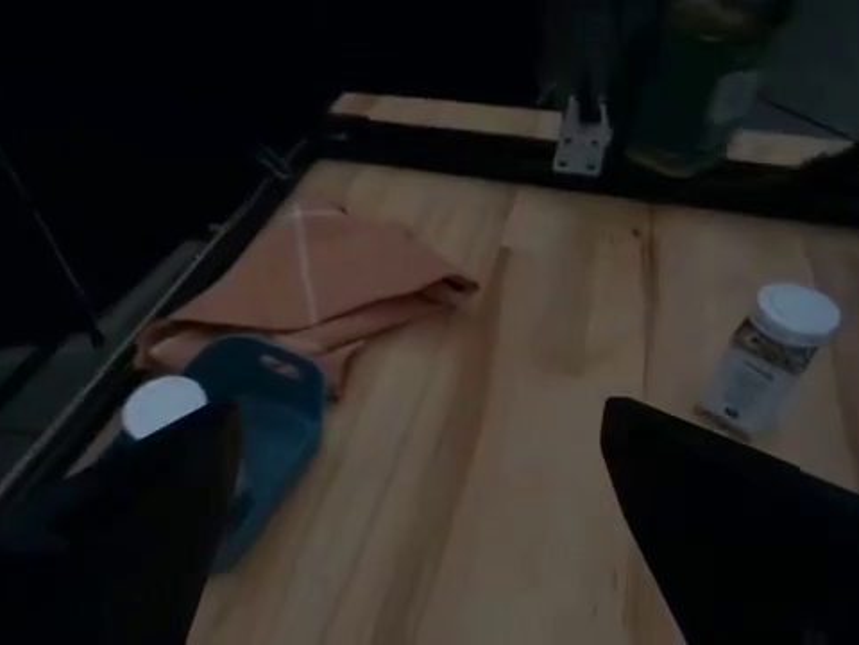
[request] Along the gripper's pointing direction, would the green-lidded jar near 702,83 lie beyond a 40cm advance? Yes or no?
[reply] No.
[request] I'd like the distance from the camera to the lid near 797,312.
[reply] Approximately 35cm.
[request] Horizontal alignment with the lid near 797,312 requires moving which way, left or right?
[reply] Right.
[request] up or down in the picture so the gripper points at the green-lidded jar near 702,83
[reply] Up.
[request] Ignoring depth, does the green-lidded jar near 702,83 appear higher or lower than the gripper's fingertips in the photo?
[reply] Higher.
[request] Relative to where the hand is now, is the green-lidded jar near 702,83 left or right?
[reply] Right.
